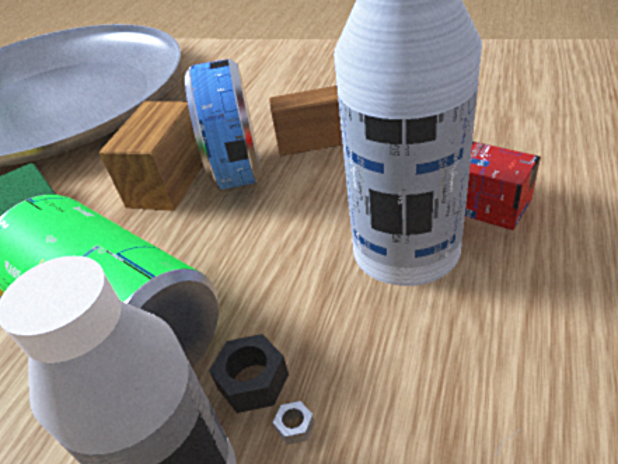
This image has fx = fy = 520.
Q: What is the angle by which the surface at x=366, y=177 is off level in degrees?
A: 90°
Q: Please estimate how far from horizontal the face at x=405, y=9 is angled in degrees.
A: 61°
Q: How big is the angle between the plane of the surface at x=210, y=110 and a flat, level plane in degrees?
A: 47°
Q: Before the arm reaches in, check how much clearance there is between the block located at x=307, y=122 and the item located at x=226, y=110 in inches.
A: 0.6 inches
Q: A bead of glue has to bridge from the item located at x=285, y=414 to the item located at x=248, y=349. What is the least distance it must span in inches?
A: 0.3 inches
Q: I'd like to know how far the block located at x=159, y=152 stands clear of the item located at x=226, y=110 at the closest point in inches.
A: 0.2 inches
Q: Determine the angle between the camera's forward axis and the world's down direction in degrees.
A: 49°
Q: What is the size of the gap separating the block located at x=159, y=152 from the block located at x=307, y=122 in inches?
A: 2.2 inches
